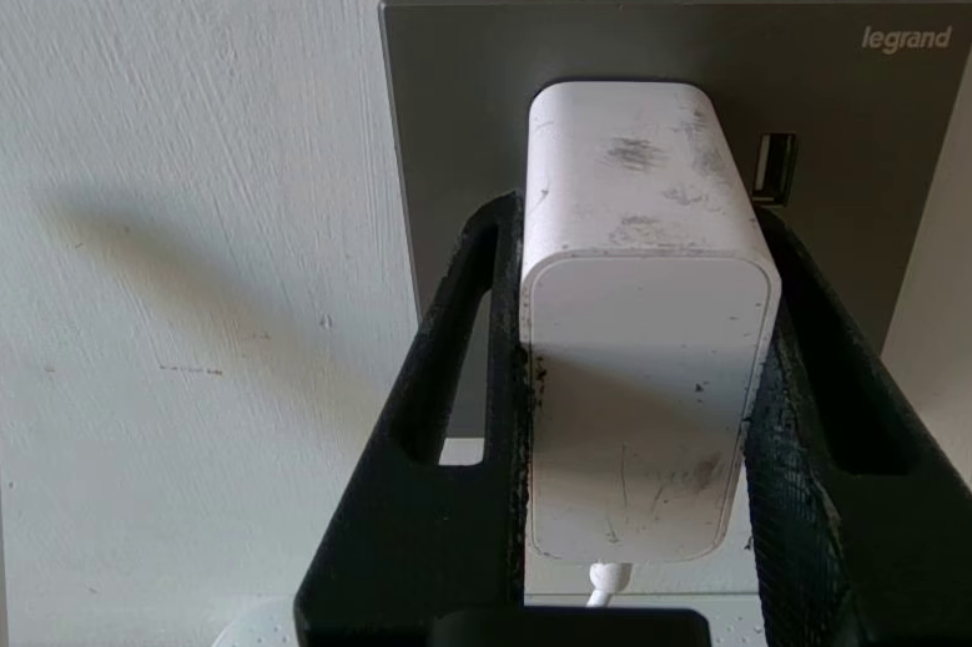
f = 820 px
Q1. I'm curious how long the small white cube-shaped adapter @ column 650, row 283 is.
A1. 7.0 cm.

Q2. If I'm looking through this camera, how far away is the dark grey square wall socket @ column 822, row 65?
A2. 12.1 cm.

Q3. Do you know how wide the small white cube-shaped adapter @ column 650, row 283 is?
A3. 2.9 cm.

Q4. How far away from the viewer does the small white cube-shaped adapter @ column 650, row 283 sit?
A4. 9.3 cm.

